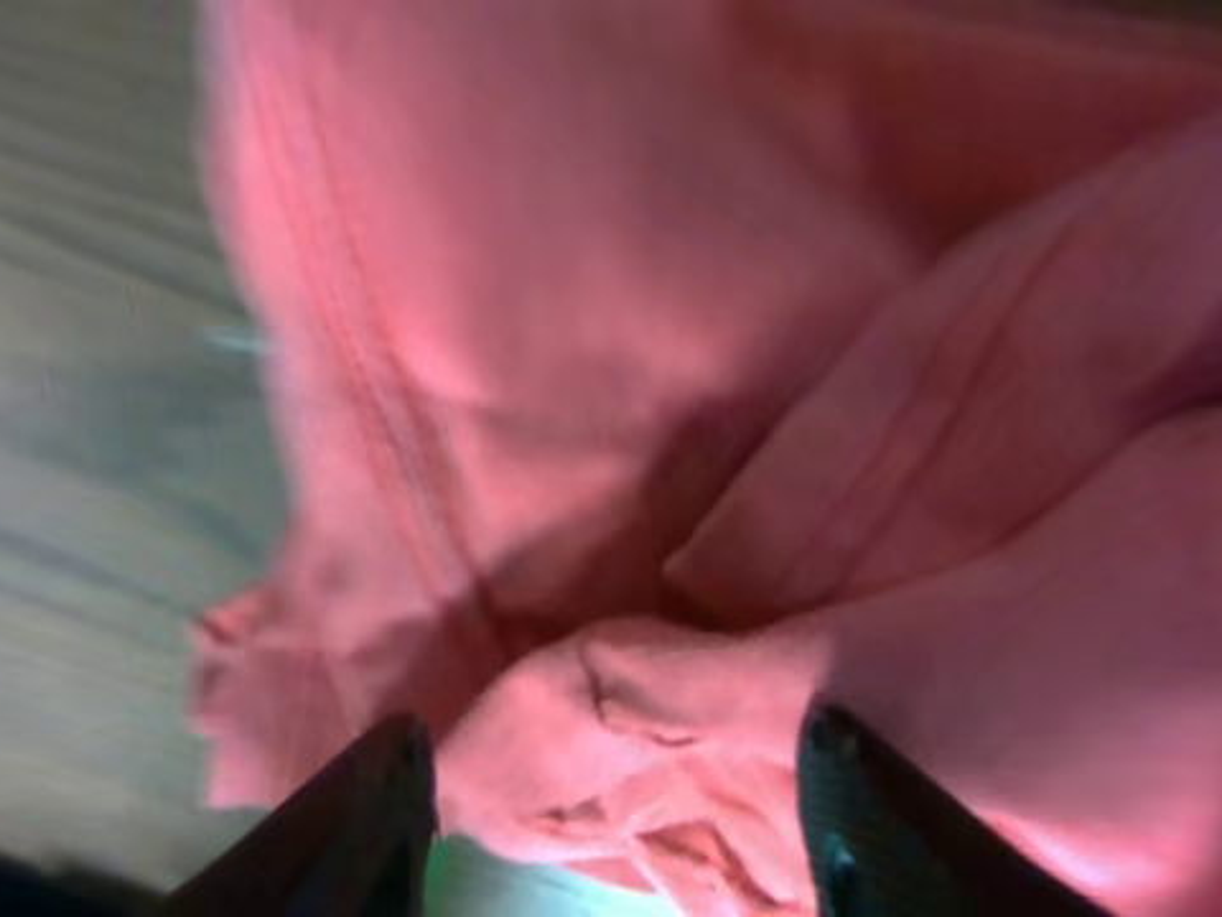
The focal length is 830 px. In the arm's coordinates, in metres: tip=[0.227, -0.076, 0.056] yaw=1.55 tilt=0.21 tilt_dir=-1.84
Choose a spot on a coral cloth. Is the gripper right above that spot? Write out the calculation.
Coral cloth: at (846, 368)
Where the gripper would land: (647, 629)
Error right in the picture ≈ 0.023 m
Error up in the picture ≈ 0.037 m
Picture right, in the arm's axes = (cos(yaw), sin(yaw)) = (cos(1.55), sin(1.55)) = (0.021, 1.000)
Picture up, in the arm's axes = (-sin(yaw), cos(yaw)) = (-1.000, 0.021)
Move = error right · picture right + error up · picture up = 0.023 · (0.021, 1.000) + 0.037 · (-1.000, 0.021) = (-0.037, 0.024) m
Goal = tip + move = (0.227, -0.076) + (-0.037, 0.024) = (0.190, -0.052) m
Length of the move = √((-0.037)² + 0.024²) = 0.044 m
Lined up (within 0.02 m)? 0.044 ≥ 0.02, so no
